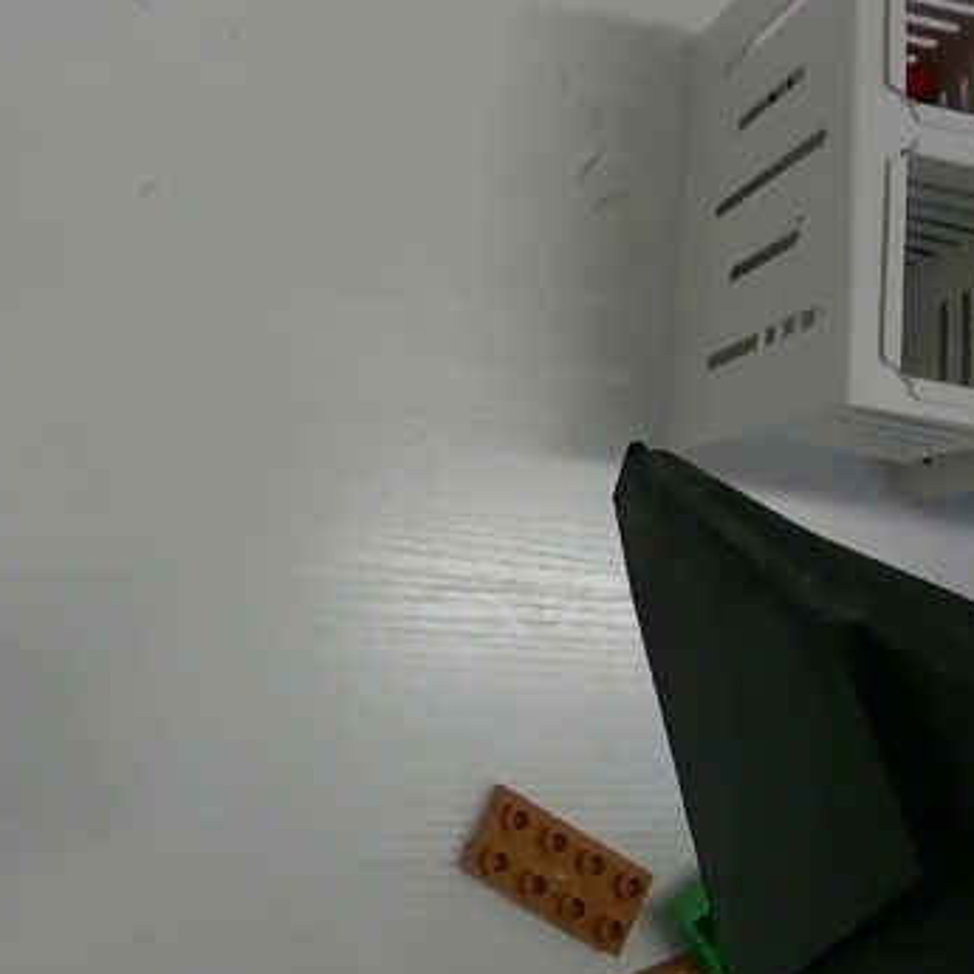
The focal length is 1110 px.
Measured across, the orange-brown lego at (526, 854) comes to thirty-one millimetres.
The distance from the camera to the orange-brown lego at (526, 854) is three hundred ninety-three millimetres.
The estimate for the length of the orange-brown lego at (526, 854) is sixty-seven millimetres.
